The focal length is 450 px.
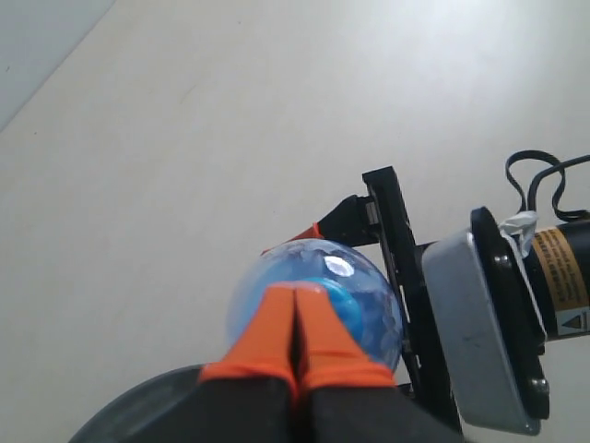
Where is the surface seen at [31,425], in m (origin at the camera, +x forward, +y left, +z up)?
(0.343, 0.196, -0.169)

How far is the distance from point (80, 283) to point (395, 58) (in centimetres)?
39.4

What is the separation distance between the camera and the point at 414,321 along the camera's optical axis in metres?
0.238

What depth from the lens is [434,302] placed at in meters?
0.188

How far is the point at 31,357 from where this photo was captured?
364 millimetres

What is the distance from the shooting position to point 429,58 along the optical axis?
0.515m

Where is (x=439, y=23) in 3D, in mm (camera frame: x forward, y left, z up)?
(538, -172, 208)

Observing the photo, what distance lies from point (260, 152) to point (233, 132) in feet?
0.119

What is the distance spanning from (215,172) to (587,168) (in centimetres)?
37.2

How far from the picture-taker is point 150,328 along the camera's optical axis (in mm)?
377

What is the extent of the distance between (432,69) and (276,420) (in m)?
0.504

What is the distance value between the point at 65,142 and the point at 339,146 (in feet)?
0.887

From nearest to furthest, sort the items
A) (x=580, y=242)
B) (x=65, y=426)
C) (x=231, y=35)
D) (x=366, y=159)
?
(x=580, y=242) → (x=65, y=426) → (x=366, y=159) → (x=231, y=35)

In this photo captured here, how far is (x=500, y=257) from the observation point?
0.590ft

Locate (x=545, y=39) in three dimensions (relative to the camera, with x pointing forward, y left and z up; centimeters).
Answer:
(53.5, -29.4, 18.8)

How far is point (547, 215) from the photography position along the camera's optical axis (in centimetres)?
43.1

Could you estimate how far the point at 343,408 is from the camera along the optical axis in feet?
0.222

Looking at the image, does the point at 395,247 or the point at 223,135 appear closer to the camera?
the point at 395,247

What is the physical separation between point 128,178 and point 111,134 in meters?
0.055

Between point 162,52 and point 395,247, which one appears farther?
point 162,52

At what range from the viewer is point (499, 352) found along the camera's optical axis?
16.8 centimetres

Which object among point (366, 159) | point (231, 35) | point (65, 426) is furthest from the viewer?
point (231, 35)

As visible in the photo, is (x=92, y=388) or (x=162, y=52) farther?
(x=162, y=52)
